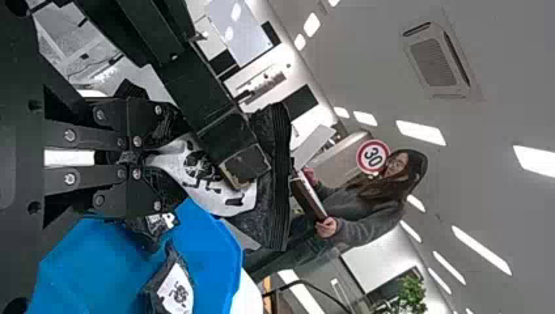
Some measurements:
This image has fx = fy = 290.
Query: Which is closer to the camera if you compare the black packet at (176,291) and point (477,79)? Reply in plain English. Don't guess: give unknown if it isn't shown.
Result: That's the black packet at (176,291).
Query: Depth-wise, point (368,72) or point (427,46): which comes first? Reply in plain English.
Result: Closer: point (427,46)
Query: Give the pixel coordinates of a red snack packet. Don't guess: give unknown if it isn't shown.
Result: unknown
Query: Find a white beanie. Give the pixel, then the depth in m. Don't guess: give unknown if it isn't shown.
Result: unknown
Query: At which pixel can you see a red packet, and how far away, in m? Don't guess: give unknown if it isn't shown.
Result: unknown
